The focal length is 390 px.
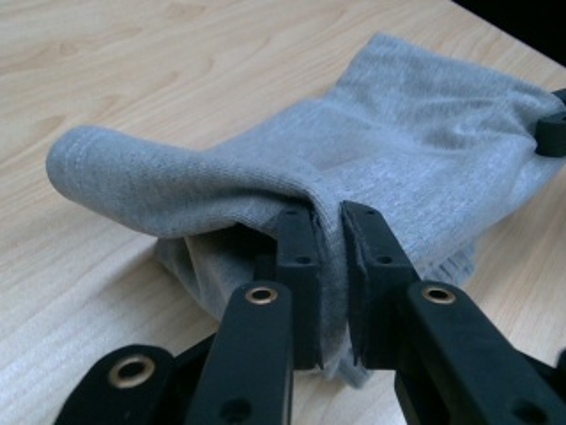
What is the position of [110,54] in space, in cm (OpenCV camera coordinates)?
(-12.3, -11.3, 27.4)

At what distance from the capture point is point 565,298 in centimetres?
23.1

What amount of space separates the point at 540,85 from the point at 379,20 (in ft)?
0.586

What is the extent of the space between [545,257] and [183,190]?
9.53 inches

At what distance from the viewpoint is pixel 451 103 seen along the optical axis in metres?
0.206

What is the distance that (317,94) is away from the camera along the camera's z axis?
0.296 meters

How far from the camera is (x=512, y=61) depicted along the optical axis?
407mm

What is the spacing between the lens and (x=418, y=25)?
1.334ft

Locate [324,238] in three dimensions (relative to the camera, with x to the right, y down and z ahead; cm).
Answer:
(1.1, 0.7, 9.9)

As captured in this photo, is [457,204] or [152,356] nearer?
[152,356]

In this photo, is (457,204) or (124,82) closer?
(457,204)

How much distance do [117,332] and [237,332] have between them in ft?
0.421

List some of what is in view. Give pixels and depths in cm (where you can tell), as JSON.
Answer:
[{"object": "wooden worktop", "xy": [22, 266], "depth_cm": 17.5}, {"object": "grey garment", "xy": [329, 169]}]

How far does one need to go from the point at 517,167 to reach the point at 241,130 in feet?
0.533

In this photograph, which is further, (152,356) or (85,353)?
(85,353)

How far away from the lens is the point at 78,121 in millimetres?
232

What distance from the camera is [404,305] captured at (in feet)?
0.232

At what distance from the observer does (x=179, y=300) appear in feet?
0.595
